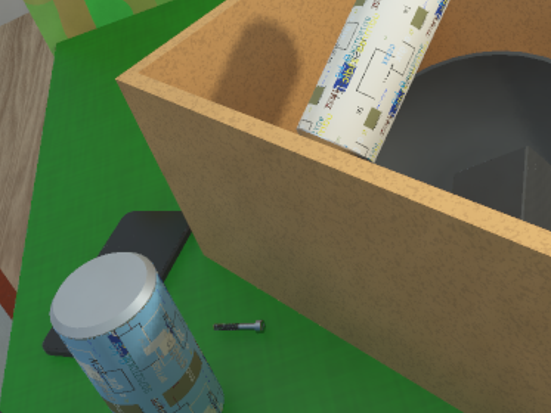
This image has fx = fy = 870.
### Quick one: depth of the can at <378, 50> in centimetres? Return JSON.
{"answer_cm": 52}

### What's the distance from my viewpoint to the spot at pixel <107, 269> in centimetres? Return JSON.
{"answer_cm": 51}

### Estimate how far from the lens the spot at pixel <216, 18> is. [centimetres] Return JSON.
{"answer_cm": 61}

